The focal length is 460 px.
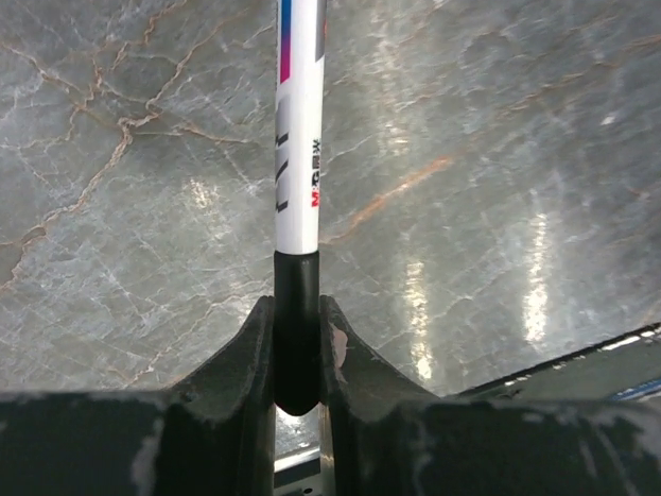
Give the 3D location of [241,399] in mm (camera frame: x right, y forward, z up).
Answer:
(-14, 72, -24)

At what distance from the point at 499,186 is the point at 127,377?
0.205m

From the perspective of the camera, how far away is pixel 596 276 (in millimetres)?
277

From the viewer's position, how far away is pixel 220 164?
0.592 feet

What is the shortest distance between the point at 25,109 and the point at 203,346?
0.424 feet

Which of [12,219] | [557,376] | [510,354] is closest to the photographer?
[12,219]

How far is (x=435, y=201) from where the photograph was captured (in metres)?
0.218

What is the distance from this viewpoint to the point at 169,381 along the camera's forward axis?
0.232 metres

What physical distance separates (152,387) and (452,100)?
0.654ft

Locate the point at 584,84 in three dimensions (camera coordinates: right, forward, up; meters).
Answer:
(0.111, 0.207, 0.072)

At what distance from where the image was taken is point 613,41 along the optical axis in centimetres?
20.0

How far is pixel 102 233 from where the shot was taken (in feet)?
0.596

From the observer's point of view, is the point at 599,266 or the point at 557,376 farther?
the point at 557,376

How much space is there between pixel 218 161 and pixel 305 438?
7.40 inches

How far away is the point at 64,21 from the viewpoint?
0.142m

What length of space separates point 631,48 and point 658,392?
0.900 feet

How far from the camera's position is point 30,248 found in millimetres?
177

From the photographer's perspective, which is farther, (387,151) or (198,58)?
(387,151)

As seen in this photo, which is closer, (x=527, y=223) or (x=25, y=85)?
(x=25, y=85)

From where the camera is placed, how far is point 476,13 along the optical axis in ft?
0.583

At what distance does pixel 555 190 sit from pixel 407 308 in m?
0.095

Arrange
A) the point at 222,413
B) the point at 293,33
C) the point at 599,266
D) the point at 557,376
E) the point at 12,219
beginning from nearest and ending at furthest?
the point at 222,413
the point at 293,33
the point at 12,219
the point at 599,266
the point at 557,376

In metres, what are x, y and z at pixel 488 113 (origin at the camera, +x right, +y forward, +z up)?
(0.068, 0.201, 0.058)
